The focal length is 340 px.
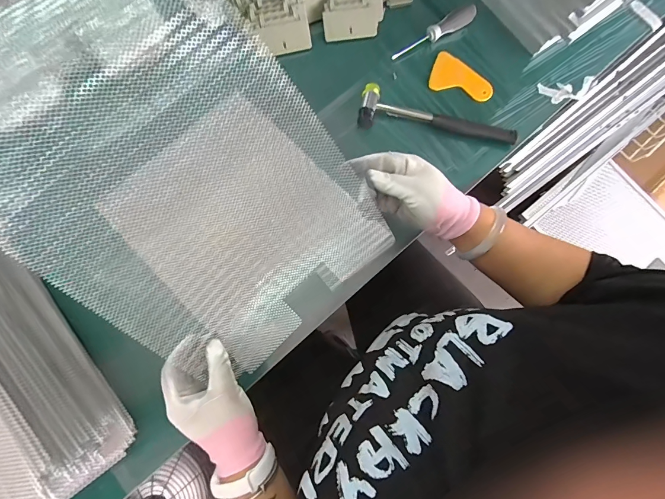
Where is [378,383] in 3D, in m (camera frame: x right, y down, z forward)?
(0.043, 0.125, 0.320)

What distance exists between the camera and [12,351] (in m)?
0.36

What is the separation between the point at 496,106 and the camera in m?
0.70

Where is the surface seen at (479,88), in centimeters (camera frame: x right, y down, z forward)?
(23.5, -25.9, 54.9)

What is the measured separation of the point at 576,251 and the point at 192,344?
0.45 metres

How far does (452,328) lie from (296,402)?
1.587 ft

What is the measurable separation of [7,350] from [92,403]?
0.10 metres

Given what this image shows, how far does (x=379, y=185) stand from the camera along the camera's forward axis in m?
0.39

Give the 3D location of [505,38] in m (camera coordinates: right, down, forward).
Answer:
(0.297, -0.362, 0.588)

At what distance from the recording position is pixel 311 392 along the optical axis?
27.84 inches

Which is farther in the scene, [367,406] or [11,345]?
[11,345]

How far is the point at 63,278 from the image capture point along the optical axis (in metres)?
0.29

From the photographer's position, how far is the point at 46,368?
14.76 inches

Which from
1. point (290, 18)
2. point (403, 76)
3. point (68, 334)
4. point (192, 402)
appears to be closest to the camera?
point (192, 402)

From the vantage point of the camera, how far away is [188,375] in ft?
1.22

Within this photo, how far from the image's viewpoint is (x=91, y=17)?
1.563 ft

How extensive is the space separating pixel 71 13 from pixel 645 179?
4.495 feet

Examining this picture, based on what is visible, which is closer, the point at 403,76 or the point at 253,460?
the point at 253,460

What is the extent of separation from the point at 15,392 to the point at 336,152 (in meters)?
0.39

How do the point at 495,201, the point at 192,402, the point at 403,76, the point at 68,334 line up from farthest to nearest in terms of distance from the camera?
the point at 403,76 → the point at 495,201 → the point at 68,334 → the point at 192,402

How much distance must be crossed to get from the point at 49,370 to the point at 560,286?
0.58m

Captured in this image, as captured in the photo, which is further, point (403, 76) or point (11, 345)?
point (403, 76)

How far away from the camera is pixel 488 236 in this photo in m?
0.40
